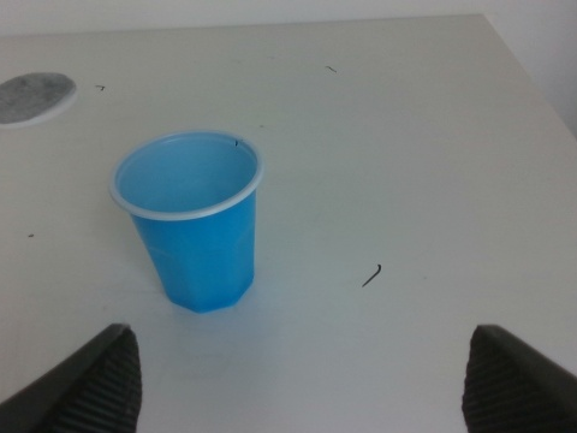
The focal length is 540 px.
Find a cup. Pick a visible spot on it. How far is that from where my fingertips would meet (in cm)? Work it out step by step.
Where the fingertips would meet: pixel (306, 360), depth: about 11.9 cm
Cup: pixel (186, 178), depth: about 29.5 cm
Forward = object depth - fingertip depth = 29.5 - 11.9 = 17.6 cm
Right of the fingertips: about -5.5 cm
Down from the fingertips: about -5.2 cm
Distance = sqrt(forward^2 + right^2 + down^2) = sqrt(17.6^2 + (-5.5)^2 + (-5.2)^2) = 19.2 cm
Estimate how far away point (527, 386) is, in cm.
9.2
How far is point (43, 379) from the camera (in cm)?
9.0
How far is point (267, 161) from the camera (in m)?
0.406
